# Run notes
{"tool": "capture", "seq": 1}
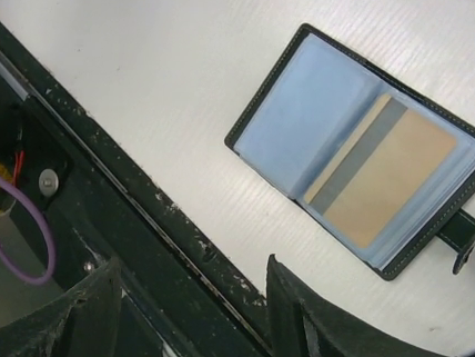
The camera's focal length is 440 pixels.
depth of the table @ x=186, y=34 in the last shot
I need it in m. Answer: 0.371 m
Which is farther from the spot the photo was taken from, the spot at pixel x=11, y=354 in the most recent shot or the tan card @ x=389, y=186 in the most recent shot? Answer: the tan card @ x=389, y=186 in the most recent shot
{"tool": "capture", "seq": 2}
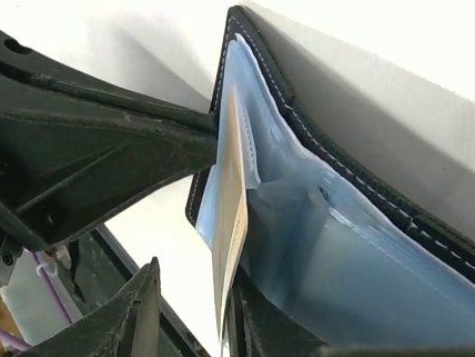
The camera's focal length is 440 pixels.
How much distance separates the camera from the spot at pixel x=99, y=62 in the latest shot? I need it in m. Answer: 0.246 m
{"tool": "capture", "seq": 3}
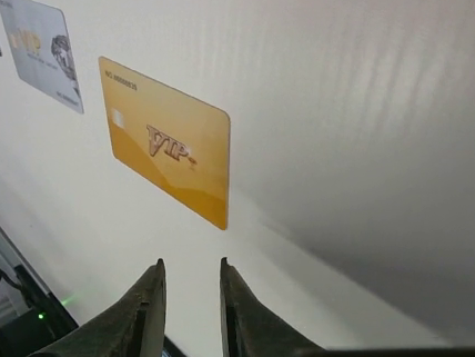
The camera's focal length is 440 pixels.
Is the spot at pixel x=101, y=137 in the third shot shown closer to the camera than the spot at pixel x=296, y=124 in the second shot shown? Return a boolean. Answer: false
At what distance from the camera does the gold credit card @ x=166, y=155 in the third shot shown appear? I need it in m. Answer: 0.194 m
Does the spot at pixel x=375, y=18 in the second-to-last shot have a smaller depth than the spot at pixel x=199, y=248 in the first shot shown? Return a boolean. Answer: true
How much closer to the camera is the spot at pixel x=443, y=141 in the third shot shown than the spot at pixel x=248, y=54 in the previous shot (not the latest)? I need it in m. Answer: 0.036 m
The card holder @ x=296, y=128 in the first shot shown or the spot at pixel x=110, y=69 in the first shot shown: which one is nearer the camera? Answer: the card holder @ x=296, y=128 in the first shot shown
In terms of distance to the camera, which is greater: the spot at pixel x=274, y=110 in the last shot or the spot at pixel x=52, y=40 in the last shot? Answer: the spot at pixel x=52, y=40 in the last shot
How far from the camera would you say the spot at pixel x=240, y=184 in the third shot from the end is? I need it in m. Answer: 0.340 m
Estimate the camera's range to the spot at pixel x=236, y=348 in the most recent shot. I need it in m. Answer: 0.086 m
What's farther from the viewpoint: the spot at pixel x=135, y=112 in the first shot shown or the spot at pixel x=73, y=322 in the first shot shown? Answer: the spot at pixel x=135, y=112 in the first shot shown
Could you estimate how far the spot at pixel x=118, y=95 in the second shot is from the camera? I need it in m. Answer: 0.163 m
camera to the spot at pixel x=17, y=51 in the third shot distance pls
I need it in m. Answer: 0.274 m
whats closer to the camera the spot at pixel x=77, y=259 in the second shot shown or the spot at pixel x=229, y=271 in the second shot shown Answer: the spot at pixel x=229, y=271 in the second shot shown
